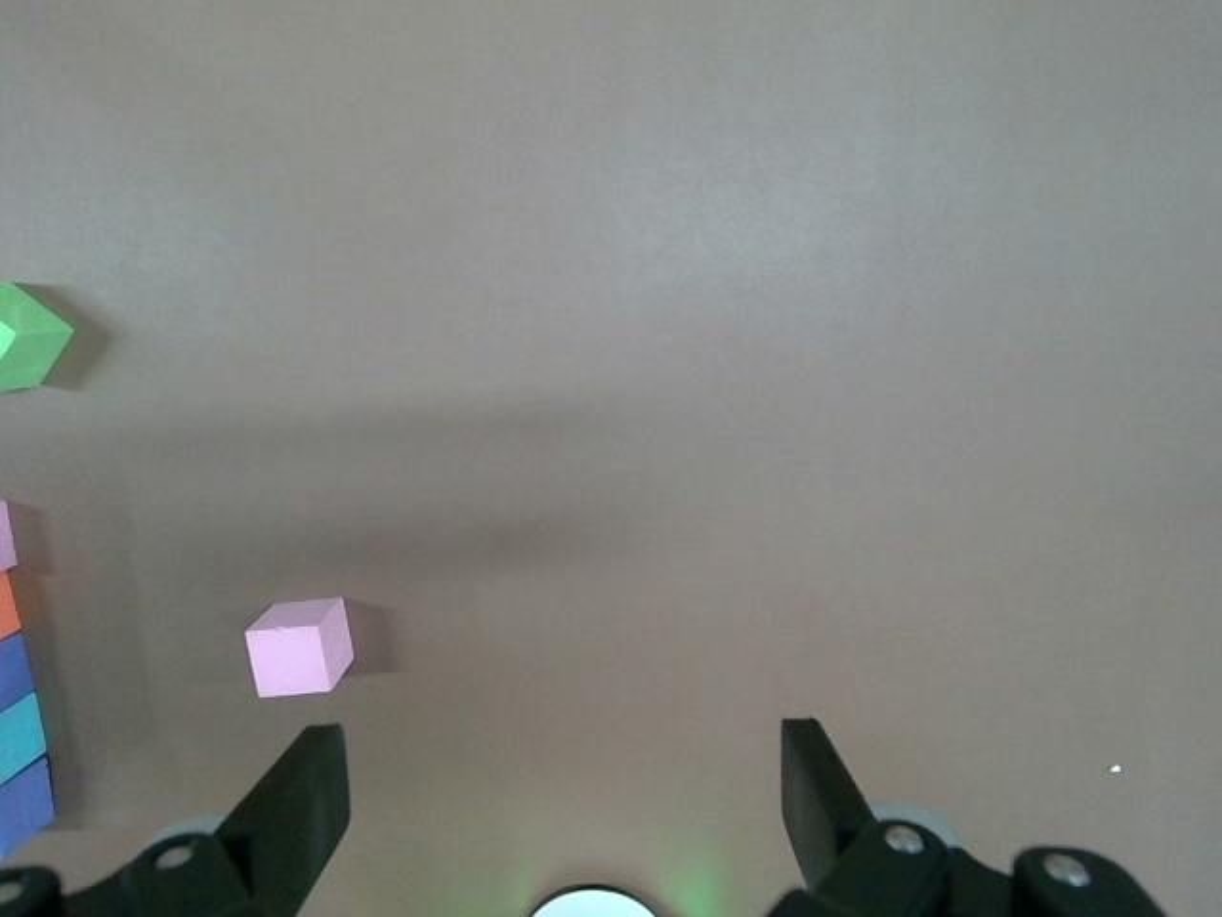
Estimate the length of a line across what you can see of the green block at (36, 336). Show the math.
Physical size: about 6.8 cm
Edges: (36, 300), (36, 384)
Size in the image = 384 - 300 = 84 px
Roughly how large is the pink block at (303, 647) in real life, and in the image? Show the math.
Physical size: about 8.0 cm
Edges: (249, 653), (350, 643)
Size in the image = sqrt((350 - 249)^2 + (653 - 643)^2) = 101 px
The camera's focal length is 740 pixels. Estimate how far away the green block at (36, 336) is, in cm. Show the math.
Distance from the camera = focal length * physical size / size in the image = 740 * 6.8 / 84 = 59.9 cm
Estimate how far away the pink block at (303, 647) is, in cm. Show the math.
Distance from the camera = focal length * physical size / size in the image = 740 * 8.0 / 101 = 58.6 cm
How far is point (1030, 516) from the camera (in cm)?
62.9
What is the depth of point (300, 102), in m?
0.57
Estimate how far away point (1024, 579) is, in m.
0.64
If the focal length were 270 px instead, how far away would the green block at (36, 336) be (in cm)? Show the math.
Distance from the camera = focal length * physical size / size in the image = 270 * 6.8 / 84 = 21.9 cm
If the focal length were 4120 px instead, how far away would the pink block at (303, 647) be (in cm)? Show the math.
Distance from the camera = focal length * physical size / size in the image = 4120 * 8.0 / 101 = 326.3 cm
